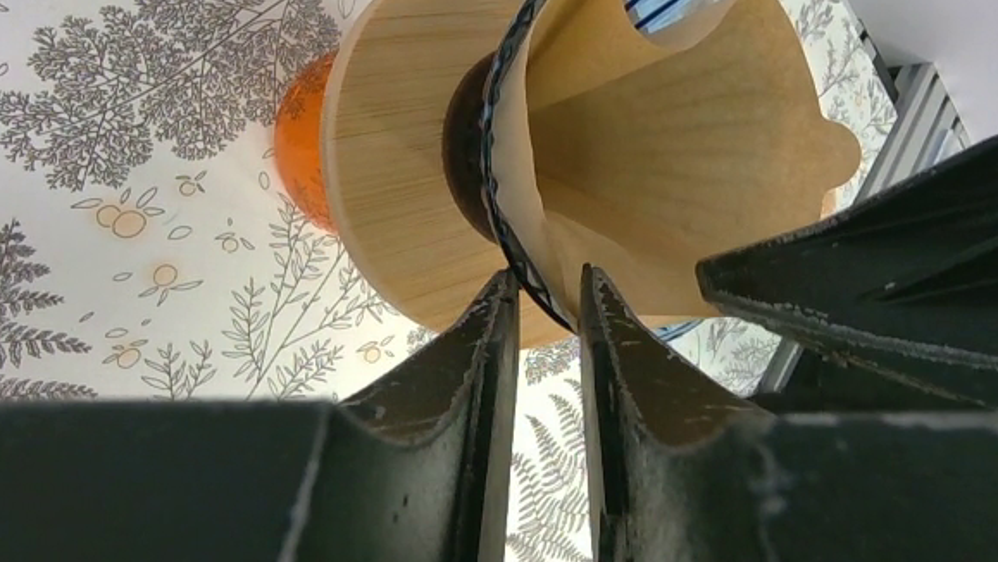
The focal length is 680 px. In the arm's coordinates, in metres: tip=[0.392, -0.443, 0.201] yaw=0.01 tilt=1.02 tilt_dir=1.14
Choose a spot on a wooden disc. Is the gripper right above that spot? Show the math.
Wooden disc: at (440, 19)
Going straight down, the gripper lands at: (547, 284)
Gap right in the picture ≈ -0.005 m
Gap up in the picture ≈ 0.067 m
Picture right, in the arm's axes = (cos(yaw), sin(yaw)) = (cos(0.01), sin(0.01)) = (1.000, 0.010)
Picture up, in the arm's axes = (-sin(yaw), cos(yaw)) = (-0.010, 1.000)
Move = gap right * picture right + gap up * picture up = -0.005 * (1.000, 0.010) + 0.067 * (-0.010, 1.000) = (-0.006, 0.067) m
Goal = tip + move = (0.392, -0.443) + (-0.006, 0.067) = (0.386, -0.376) m
Distance to move = sqrt((-0.006)^2 + 0.067^2) = 0.067 m
Lined up (within 0.02 m)? 0.067 >= 0.02, so no
